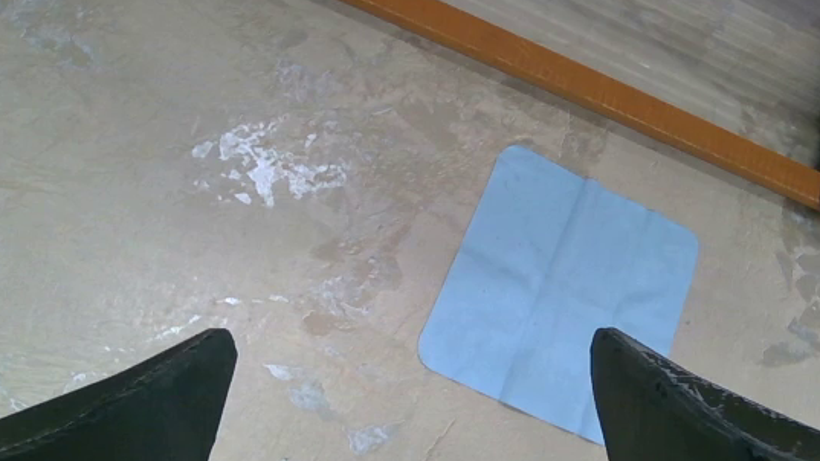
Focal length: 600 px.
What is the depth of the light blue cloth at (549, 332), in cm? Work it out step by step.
True size: about 13.4 cm
Edges: (517, 408), (610, 192)
Size in the image = sqrt((610 - 517)^2 + (408 - 192)^2) = 235 px
Depth = focal length * true size / size in the image = 600 * 13.4 / 235 = 34.2 cm
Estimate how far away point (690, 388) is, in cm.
10.1
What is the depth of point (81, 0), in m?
0.305
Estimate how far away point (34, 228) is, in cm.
28.1
